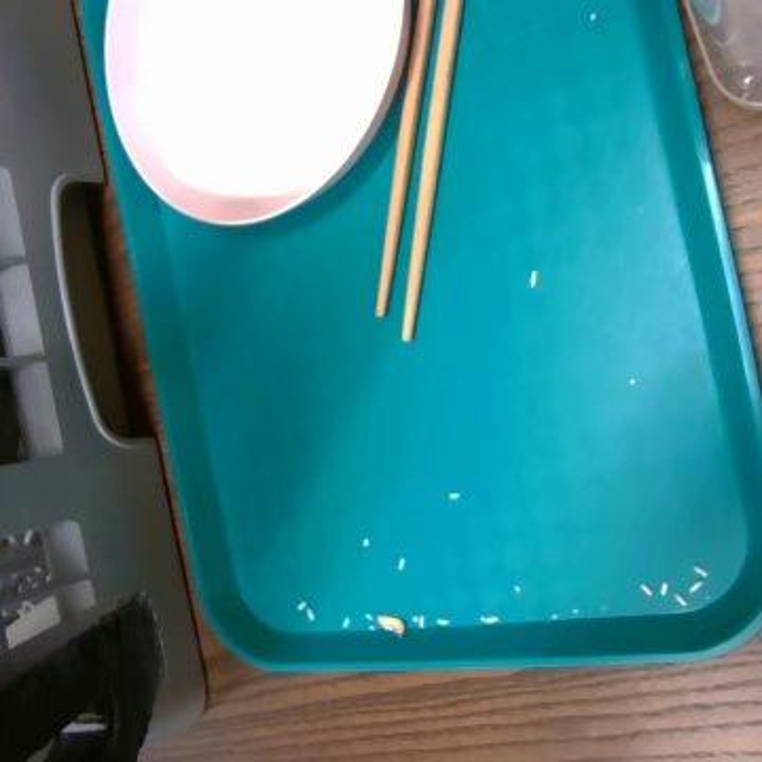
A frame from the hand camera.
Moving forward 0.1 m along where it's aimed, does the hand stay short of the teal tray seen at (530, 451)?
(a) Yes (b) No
(a)
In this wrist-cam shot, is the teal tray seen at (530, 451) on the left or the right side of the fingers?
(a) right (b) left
(a)
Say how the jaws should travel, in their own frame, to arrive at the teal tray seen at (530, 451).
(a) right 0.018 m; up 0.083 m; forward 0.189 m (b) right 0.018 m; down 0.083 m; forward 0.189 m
(b)
